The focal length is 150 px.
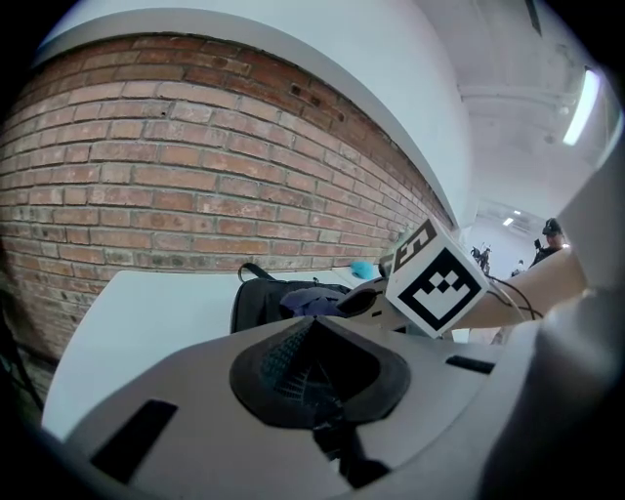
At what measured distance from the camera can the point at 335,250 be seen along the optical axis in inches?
25.95

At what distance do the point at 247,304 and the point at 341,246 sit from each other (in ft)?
1.74

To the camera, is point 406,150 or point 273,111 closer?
point 273,111

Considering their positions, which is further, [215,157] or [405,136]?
[405,136]

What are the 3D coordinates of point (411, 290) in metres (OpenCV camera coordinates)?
(0.073, 0.033, 0.094)

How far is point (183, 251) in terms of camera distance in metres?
0.35

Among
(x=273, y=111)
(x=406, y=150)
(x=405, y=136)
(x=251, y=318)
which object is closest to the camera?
(x=251, y=318)

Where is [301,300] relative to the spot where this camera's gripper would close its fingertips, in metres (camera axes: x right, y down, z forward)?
(-0.024, 0.025, 0.095)

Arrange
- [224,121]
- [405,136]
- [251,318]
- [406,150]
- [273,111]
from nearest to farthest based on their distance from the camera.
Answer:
1. [251,318]
2. [224,121]
3. [273,111]
4. [405,136]
5. [406,150]

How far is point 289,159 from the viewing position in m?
0.42

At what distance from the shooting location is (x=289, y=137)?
1.282 feet

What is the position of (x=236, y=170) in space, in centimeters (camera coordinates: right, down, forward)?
(-20.9, -21.1, 35.5)

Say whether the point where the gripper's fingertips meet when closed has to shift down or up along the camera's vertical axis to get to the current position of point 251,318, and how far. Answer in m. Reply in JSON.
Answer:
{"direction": "down", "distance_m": 0.047}

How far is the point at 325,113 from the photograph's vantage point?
0.41m

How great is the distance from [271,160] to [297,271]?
0.41 meters

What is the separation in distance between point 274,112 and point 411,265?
50.9cm

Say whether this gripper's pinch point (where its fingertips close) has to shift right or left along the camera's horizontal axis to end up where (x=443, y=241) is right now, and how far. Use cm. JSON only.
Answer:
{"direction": "right", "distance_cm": 8.2}

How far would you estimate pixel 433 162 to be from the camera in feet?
2.06

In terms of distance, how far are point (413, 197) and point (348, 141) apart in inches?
28.06

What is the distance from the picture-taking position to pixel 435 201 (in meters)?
1.18

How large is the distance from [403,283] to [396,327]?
43mm

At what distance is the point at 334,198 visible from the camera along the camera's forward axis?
558mm

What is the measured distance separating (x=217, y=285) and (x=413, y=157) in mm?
1046

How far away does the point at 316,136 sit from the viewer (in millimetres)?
430

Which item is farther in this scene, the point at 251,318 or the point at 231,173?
the point at 231,173

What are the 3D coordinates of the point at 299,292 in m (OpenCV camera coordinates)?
(-0.019, 0.069, 0.214)

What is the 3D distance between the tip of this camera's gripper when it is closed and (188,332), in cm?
29.6
